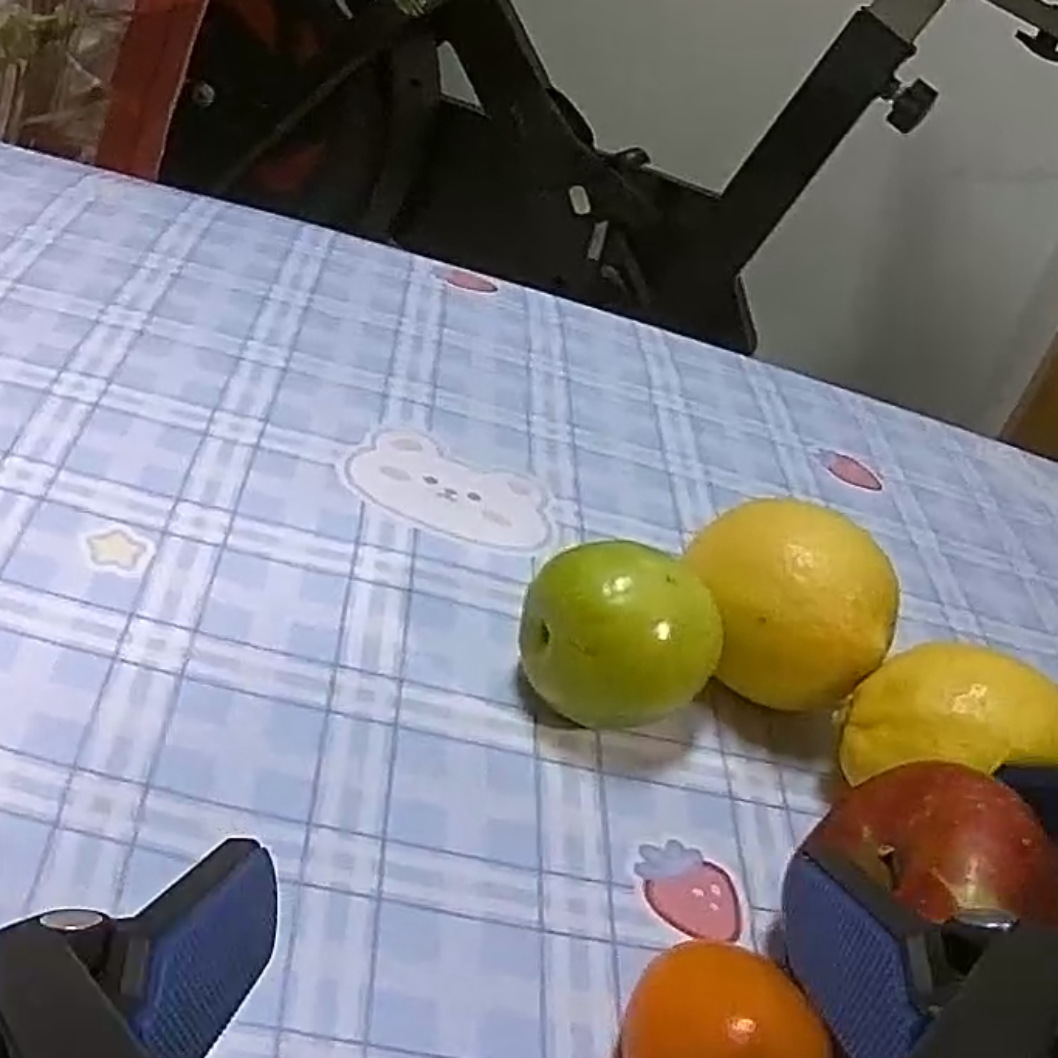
### When swapping the green apple at (621,629) and the dark red apple at (956,840), which object travels toward the right of the frame: the green apple at (621,629) or the dark red apple at (956,840)?
1: the green apple
2: the dark red apple
1

### If a vertical line is drawn on the image halfway between the dark red apple at (956,840) and the green apple at (621,629), is the green apple at (621,629) to its right or left?
1: left
2: right
1

### Taking image rows numbered from the bottom, is the row of the small orange at (724,1049) minus the row of the dark red apple at (956,840) positive or negative?
1: positive
2: negative
2

